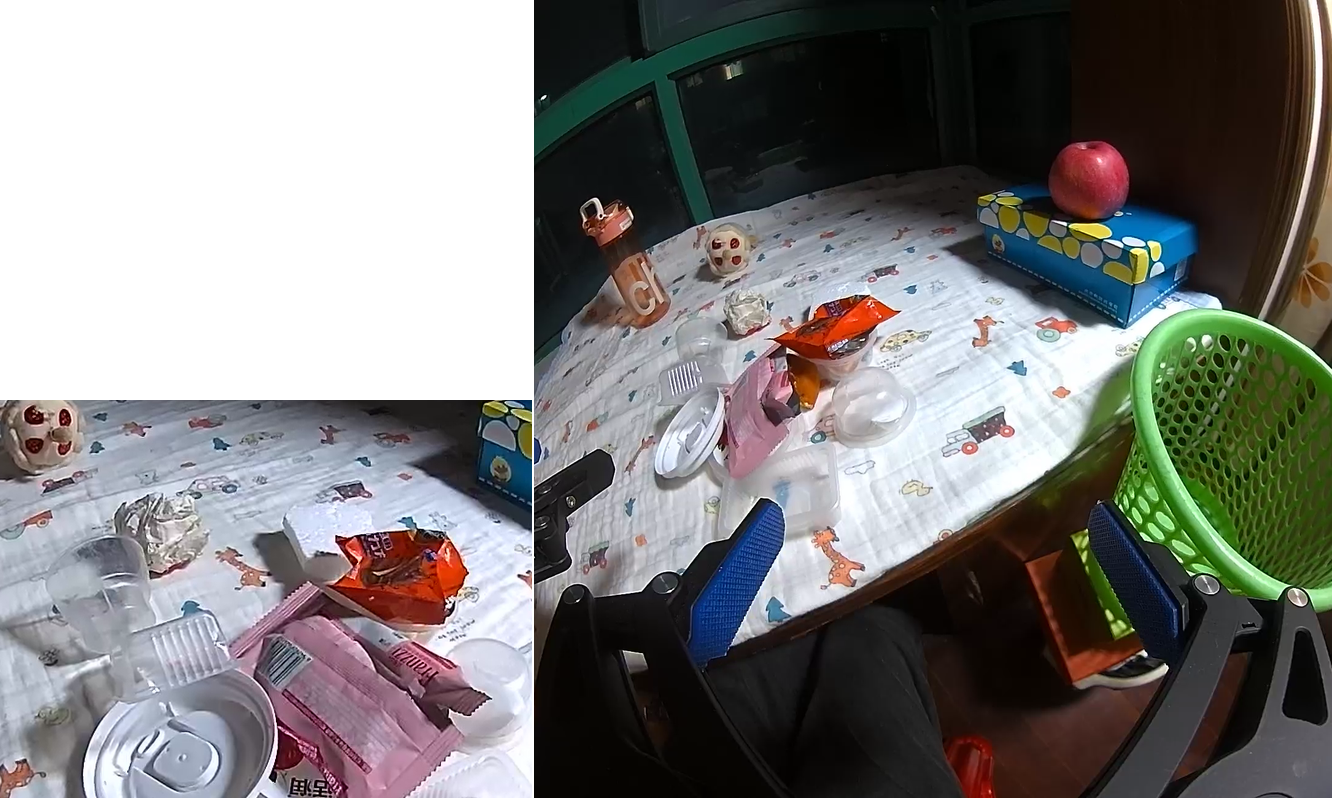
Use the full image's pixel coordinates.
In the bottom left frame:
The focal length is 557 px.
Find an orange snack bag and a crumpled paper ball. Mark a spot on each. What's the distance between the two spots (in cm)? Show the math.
Orange snack bag: at (405, 575), depth ~ 27.8 cm
Crumpled paper ball: at (162, 530), depth ~ 35.4 cm
Offset in the image plane ~ 14.0 cm
Depth offset = 35.4 - 27.8 = 7.6 cm
Total distance = sqrt(offset in the image plane**2 + depth offset**2) = sqrt(14.0**2 + 7.6**2) = 15.9 cm
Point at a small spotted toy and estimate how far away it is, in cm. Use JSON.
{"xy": [41, 426], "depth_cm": 46.1}
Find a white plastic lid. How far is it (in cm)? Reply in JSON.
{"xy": [180, 768], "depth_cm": 25.7}
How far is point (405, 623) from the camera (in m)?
0.285
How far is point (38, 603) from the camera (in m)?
0.364
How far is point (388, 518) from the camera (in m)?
0.425
